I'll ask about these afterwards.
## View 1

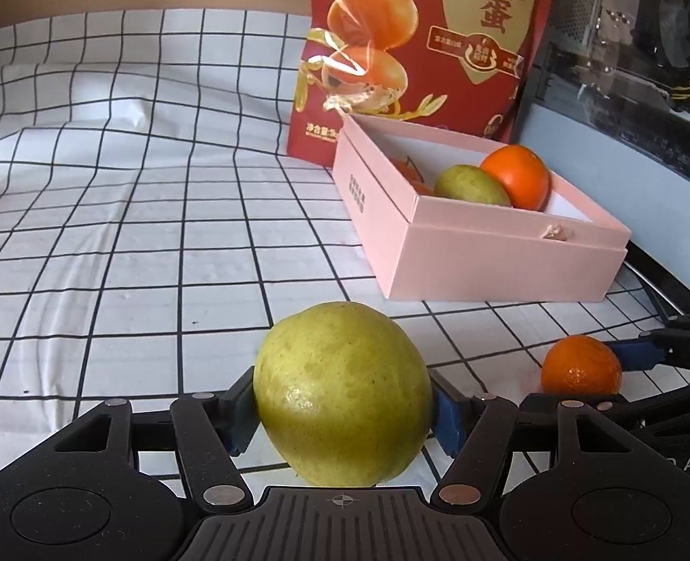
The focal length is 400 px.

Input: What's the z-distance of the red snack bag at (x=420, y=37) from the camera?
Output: 33.4 centimeters
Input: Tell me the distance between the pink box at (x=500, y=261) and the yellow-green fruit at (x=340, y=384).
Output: 16.7 centimeters
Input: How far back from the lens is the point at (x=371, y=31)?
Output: 33.3 centimeters
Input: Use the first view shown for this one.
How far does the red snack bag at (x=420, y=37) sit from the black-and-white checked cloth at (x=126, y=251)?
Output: 32.4 centimeters
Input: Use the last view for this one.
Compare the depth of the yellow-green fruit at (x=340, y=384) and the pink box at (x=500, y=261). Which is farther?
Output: the pink box
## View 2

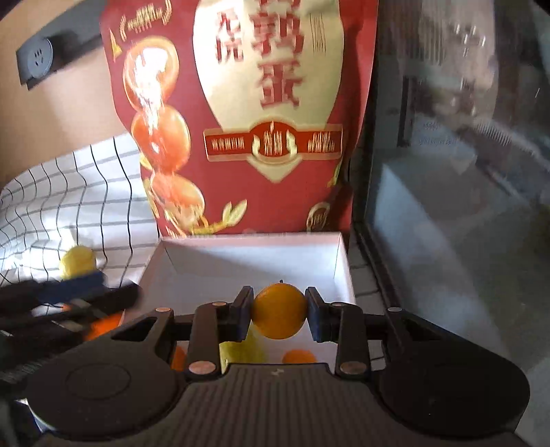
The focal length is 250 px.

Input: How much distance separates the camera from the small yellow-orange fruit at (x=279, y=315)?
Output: 11.0 centimeters
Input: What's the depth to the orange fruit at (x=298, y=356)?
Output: 19.6 centimeters
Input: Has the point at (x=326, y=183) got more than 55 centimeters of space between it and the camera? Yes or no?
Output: no
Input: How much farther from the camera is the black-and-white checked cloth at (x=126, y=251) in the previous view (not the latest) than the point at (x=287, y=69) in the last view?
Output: 6.4 centimeters
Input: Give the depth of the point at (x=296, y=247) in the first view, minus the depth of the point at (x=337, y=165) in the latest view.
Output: 5.8 centimeters
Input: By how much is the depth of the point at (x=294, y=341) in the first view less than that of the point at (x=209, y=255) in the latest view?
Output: 14.8 centimeters
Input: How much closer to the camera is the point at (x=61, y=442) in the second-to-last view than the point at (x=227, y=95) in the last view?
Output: 11.7 centimeters
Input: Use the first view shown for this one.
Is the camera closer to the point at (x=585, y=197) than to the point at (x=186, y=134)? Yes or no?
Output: yes
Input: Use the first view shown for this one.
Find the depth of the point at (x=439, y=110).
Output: 37.4 centimeters
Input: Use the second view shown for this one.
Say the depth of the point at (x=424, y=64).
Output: 17.3 centimeters
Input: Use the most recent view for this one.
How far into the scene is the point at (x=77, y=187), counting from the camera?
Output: 33.8 centimeters
